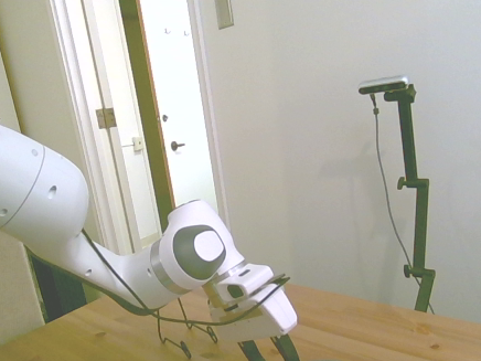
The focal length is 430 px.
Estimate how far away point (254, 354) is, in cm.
76.8
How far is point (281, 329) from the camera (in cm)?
65.6
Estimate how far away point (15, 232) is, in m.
0.48
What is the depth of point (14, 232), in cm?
48.4
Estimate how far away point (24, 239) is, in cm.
50.1
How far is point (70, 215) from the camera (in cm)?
49.6
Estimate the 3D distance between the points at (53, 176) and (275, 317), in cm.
36.8
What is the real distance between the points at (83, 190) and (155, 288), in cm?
19.9
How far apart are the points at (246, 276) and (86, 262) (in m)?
0.24
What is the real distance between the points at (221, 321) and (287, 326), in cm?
17.4
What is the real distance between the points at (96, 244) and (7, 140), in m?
0.23
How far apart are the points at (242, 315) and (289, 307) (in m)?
0.10
